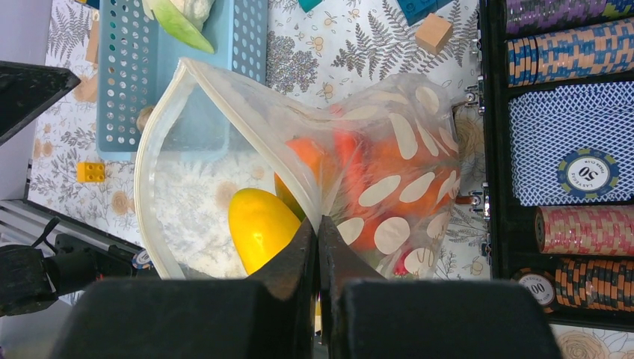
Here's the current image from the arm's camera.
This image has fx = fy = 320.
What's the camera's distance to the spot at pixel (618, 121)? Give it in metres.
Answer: The depth is 0.253 m.
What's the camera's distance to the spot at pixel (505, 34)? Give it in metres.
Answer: The depth is 0.277 m.
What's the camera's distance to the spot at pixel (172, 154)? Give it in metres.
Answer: The depth is 0.215 m.
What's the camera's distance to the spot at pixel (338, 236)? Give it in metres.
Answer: The depth is 0.116 m.
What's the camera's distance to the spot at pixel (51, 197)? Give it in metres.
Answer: The depth is 0.589 m.
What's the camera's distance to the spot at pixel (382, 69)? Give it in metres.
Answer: The depth is 0.354 m.
